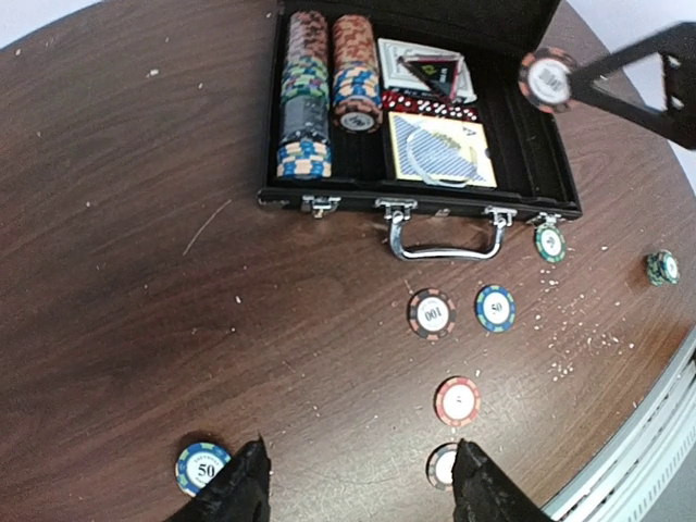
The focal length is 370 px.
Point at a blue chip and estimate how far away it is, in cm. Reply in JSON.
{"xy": [496, 310], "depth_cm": 29.5}
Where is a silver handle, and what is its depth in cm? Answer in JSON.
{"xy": [397, 216], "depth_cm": 27.1}
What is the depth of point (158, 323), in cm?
23.4
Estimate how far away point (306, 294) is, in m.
0.26
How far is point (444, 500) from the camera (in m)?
0.25
